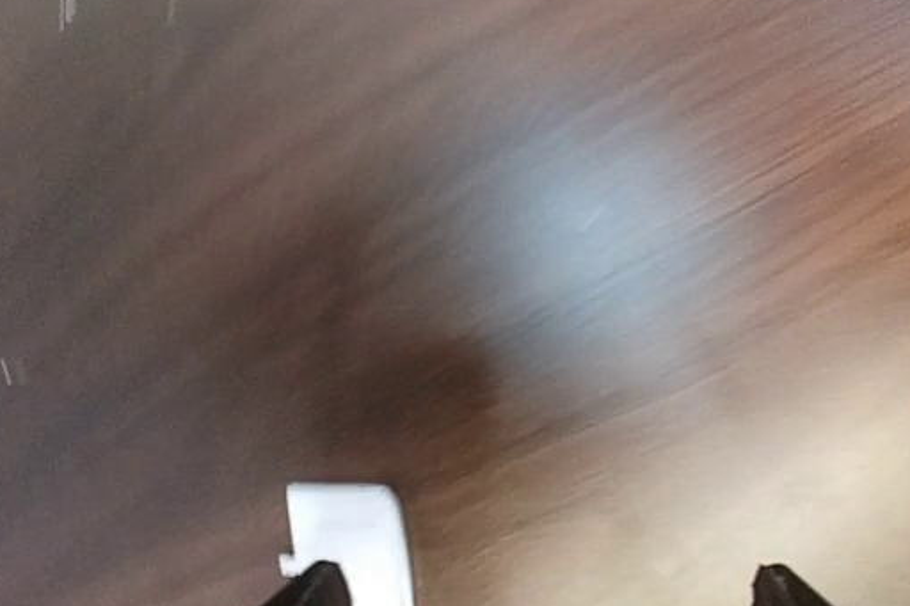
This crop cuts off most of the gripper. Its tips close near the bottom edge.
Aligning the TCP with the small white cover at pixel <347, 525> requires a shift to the left.
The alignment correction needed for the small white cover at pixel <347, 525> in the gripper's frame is 56 millimetres left and 37 millimetres down.
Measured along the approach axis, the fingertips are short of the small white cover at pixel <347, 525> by 49 millimetres.
